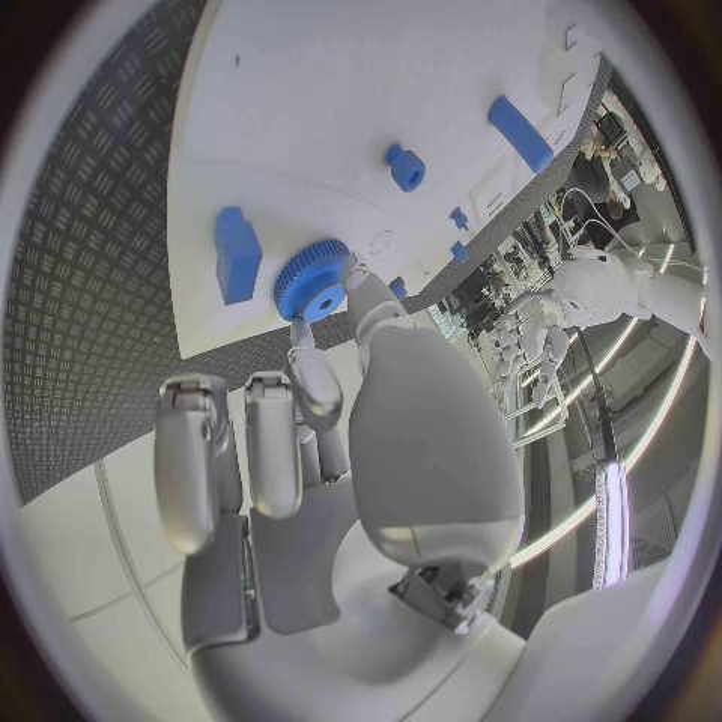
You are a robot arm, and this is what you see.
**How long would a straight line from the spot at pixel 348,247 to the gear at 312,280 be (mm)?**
approx. 38 millimeters

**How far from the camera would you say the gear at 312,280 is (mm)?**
approx. 118 millimeters

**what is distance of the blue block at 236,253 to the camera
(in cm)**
approx. 5.7 centimeters

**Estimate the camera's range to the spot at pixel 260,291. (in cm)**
approx. 11.7 centimeters

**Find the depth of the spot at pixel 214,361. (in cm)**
approx. 15.4 centimeters

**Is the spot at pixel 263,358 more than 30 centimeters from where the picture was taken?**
no

